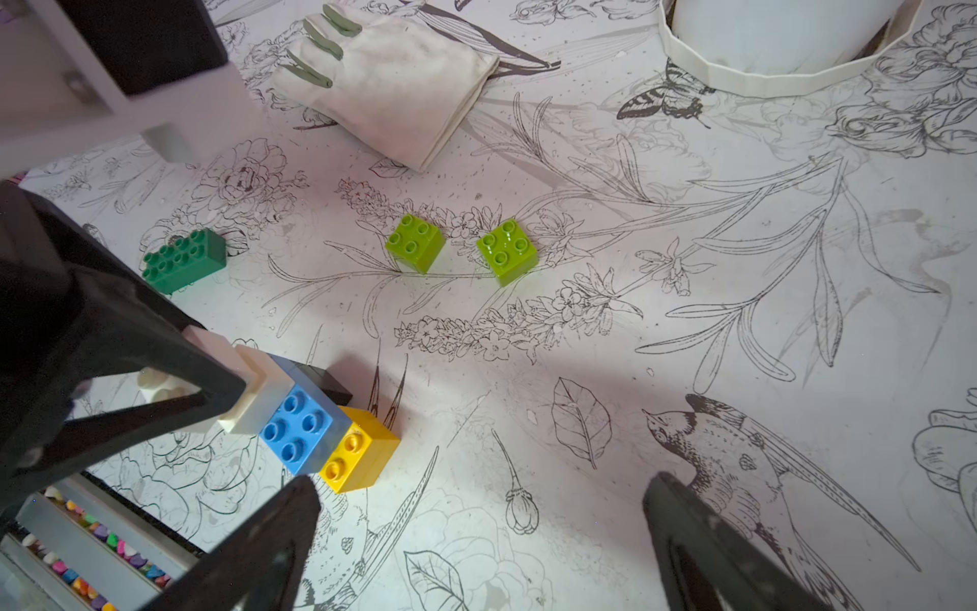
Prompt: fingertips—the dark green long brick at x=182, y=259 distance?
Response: 33.7 centimeters

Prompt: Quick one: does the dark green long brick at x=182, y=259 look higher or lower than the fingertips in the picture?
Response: higher

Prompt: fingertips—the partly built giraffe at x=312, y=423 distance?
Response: 12.4 centimeters

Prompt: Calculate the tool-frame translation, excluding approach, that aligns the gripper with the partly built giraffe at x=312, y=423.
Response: left by 9.0 centimeters, down by 4.8 centimeters

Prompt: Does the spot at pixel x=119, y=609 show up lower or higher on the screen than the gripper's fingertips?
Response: lower

